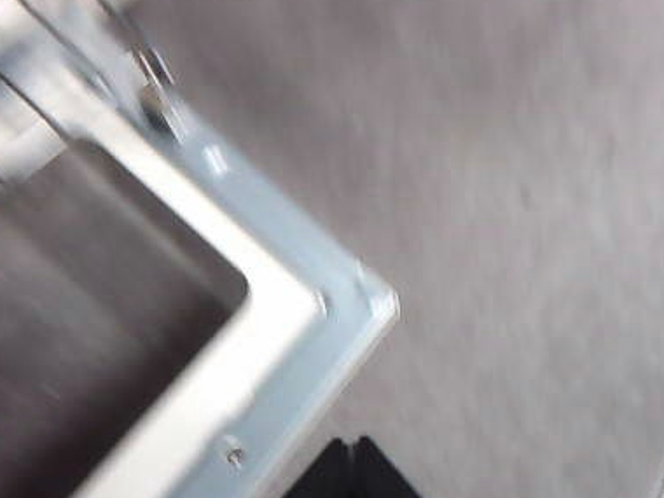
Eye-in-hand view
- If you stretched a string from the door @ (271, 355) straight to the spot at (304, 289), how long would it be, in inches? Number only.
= 1.1
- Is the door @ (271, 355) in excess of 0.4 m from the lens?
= no
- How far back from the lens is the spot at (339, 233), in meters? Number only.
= 0.357
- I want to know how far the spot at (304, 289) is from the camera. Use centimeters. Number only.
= 29.2
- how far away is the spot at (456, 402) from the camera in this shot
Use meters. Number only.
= 0.346
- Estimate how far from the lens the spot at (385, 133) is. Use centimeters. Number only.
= 39.0
